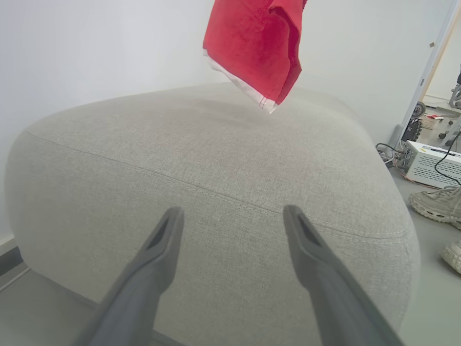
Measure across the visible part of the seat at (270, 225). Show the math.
Actual size ≈ 49.1 cm
Endpoints: (11, 225), (414, 225)
Size in the image = 414 − 11 = 403 px
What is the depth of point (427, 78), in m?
1.19
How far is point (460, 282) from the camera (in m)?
0.63
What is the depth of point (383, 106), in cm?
131.3
